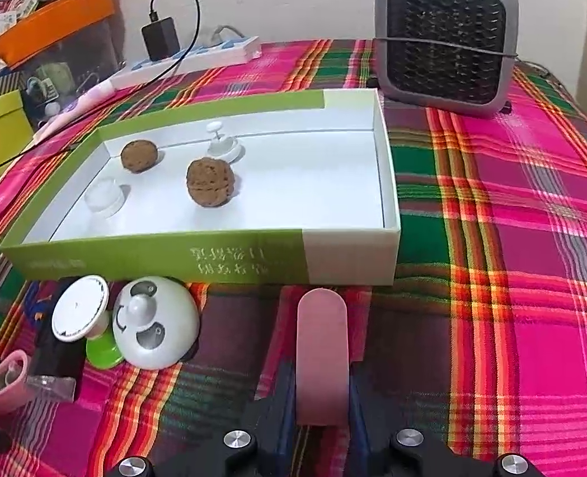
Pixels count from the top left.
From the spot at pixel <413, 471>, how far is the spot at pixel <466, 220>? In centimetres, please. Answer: Approximately 14.5 cm.
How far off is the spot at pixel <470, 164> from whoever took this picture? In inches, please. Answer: 8.3 in, roughly.
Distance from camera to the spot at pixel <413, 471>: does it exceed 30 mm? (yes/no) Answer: yes
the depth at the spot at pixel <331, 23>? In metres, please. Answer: Its depth is about 0.525 m.
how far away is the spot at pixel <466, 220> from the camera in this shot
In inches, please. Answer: Roughly 6.8 in.
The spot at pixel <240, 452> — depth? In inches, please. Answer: Somewhere near 2.7 in.
